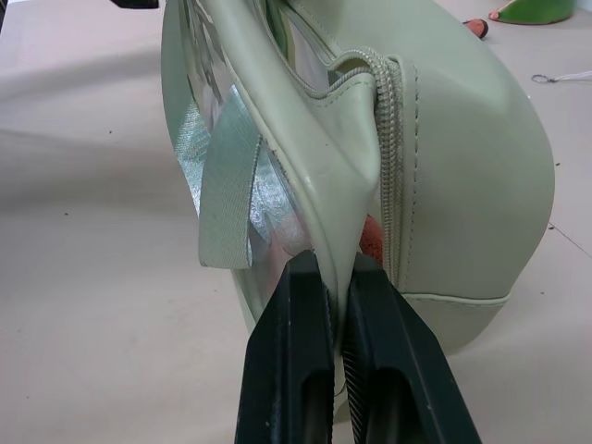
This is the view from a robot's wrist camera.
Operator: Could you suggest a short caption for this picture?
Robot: Gripper pinching a pale green bag
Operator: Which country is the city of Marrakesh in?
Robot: Morocco
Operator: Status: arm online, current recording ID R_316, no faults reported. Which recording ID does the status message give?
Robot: The current recording ID is R_316.
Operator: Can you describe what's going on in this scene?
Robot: A black two-fingered gripper is pinching the edge of a pale green bag that has a zipper and some see-through material. The bag is above a plain, light-coloured surface, with a few other items partly visible at the top right.
Operator: Tell me how far into the scene the zipper seen at (393, 167) sits, measured from the camera.
Robot: Roughly 0.089 metres.
Operator: Please report the distance between the lens and the point at (58, 127).
Robot: Roughly 0.339 metres.
Operator: Between the point at (437, 166) and the point at (166, 327), what's closest to the camera?
Robot: The point at (437, 166).
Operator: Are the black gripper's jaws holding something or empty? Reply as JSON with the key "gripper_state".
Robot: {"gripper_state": "holding something"}
